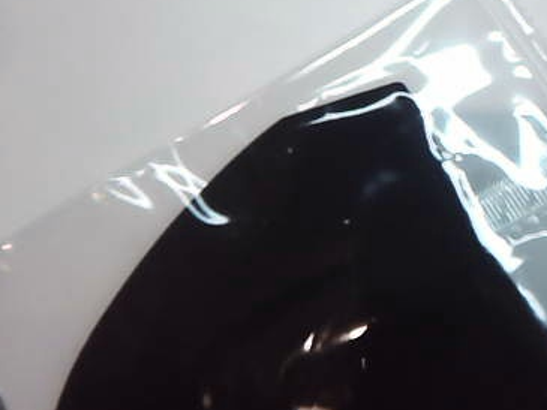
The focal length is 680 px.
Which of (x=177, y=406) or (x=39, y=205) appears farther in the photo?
(x=39, y=205)

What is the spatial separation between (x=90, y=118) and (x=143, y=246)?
3.6 centimetres

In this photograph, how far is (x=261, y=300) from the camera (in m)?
0.149

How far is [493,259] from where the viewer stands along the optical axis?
14.3 centimetres

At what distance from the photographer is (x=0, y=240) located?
0.176 m

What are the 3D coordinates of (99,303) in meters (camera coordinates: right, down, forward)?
(-0.040, 0.023, 0.166)

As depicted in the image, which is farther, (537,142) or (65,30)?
(65,30)

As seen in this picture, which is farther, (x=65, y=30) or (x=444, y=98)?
(x=65, y=30)

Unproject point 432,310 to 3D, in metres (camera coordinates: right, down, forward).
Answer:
(0.033, 0.022, 0.140)

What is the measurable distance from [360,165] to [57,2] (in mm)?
94

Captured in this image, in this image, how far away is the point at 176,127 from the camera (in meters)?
0.168

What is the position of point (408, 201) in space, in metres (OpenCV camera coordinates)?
(0.029, -0.001, 0.146)

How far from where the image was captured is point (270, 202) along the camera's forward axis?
6.07 inches

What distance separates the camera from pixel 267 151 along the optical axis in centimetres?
15.7

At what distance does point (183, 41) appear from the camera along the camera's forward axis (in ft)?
0.562

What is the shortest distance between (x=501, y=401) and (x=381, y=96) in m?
0.069

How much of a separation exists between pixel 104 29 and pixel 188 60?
2.5 cm

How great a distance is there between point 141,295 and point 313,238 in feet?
0.138

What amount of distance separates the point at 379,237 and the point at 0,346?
3.69 inches

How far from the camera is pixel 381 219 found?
0.480 ft

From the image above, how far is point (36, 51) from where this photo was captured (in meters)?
0.182
